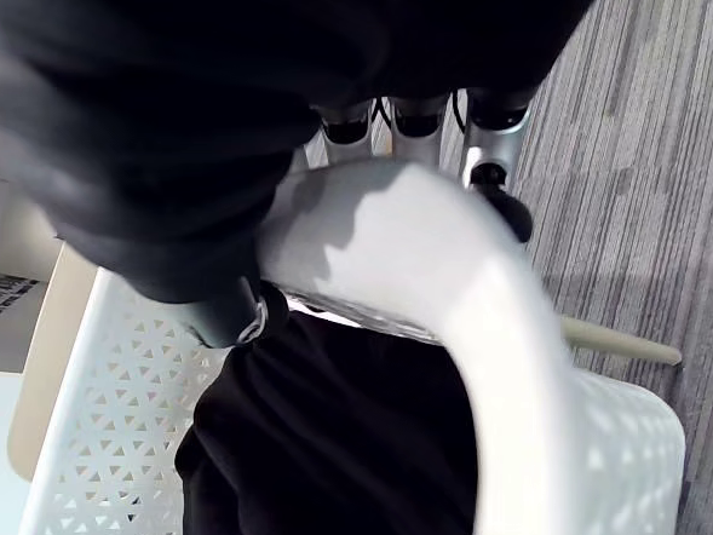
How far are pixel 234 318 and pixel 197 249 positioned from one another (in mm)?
29

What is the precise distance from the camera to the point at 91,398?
0.21 metres

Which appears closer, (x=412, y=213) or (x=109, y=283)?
(x=412, y=213)

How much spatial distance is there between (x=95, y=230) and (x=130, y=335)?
0.19m

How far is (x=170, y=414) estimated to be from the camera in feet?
0.78

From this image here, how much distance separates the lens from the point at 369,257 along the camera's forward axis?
0.08 metres

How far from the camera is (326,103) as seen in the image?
2.56 inches

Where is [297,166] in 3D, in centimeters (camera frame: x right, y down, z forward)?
(-2.2, -3.7, 14.0)

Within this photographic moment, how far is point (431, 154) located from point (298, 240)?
0.07m

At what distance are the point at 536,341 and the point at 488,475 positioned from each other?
26 mm

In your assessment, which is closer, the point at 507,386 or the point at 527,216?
the point at 507,386

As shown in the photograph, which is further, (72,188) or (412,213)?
(412,213)

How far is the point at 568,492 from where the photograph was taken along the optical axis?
62mm

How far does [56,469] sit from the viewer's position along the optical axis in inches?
7.87

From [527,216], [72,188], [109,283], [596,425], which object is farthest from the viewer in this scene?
[109,283]

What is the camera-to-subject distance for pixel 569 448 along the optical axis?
6.4cm

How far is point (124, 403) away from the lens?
219mm

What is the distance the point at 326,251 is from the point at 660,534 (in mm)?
125

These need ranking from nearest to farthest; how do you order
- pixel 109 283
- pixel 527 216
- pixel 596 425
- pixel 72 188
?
pixel 72 188
pixel 596 425
pixel 527 216
pixel 109 283

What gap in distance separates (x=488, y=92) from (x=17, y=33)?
0.321 ft

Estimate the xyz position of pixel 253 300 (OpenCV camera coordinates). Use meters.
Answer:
(-0.026, 0.009, 0.097)

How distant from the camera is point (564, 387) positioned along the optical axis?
2.65 inches

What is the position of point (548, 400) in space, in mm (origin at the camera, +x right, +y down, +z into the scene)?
(33, 23, 66)
